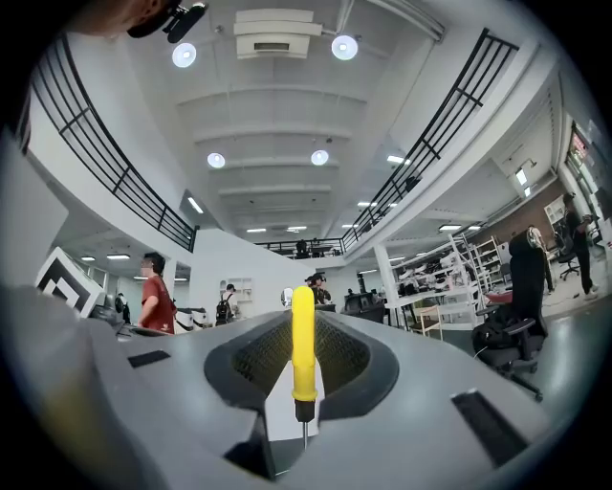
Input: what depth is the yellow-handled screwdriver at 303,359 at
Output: 9.4 centimetres
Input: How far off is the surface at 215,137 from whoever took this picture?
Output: 363.7 centimetres
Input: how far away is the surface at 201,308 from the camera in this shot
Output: 316.4 centimetres
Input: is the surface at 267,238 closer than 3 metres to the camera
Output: nope
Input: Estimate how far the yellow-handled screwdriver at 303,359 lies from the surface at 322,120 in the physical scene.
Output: 551.5 centimetres
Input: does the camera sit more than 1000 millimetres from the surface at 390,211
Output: yep
